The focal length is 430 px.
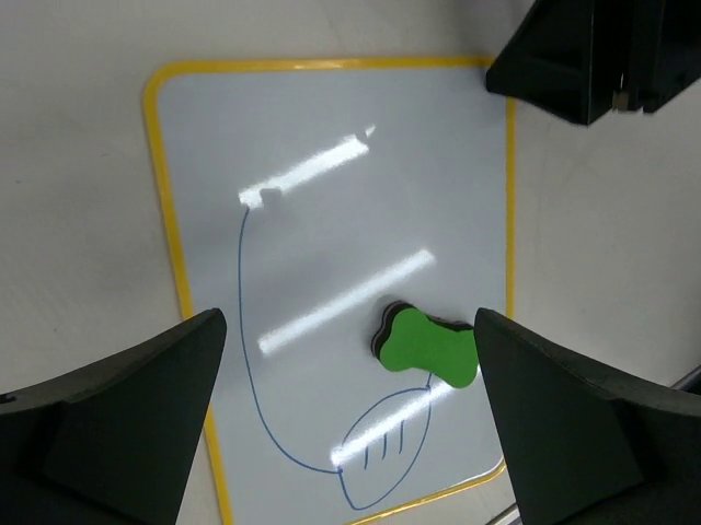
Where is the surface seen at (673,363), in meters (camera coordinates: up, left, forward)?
(-0.082, -0.277, 0.369)

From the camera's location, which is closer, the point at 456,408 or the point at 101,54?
the point at 101,54

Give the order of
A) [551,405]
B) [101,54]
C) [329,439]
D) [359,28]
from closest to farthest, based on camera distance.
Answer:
[551,405], [101,54], [359,28], [329,439]

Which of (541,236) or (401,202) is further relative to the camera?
(541,236)

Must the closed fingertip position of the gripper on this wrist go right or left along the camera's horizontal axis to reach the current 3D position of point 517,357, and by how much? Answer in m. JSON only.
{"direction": "right", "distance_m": 0.045}

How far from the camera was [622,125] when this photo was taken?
29.8cm

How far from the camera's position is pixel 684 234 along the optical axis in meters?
0.34

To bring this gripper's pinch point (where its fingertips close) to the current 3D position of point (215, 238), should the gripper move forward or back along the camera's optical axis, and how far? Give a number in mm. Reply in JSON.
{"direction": "forward", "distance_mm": 78}

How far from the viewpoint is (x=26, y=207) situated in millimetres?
199

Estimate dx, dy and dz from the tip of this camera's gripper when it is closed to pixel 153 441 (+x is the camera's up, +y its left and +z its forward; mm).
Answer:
(-23, 45, -50)

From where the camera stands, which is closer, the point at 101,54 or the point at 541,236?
the point at 101,54

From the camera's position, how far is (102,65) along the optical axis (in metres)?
0.20

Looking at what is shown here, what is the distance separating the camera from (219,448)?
0.828ft

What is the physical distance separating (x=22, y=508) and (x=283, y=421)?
0.21m

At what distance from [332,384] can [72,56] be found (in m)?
0.22

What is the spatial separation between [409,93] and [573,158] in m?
0.13

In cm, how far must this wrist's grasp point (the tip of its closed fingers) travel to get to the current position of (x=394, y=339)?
11.6

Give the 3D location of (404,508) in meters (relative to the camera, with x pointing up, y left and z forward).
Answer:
(-0.171, -0.036, 0.306)

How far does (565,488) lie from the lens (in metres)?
0.09

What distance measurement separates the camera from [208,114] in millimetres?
214

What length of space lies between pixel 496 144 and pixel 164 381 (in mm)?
238

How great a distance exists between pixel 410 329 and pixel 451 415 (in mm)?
84

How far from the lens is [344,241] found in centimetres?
25.0

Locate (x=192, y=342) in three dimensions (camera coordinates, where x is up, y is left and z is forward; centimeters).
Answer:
(-2.1, 4.6, 12.2)

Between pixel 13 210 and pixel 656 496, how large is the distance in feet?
0.82

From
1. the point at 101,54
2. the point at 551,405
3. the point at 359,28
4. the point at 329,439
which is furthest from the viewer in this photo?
the point at 329,439

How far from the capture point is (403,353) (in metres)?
0.26
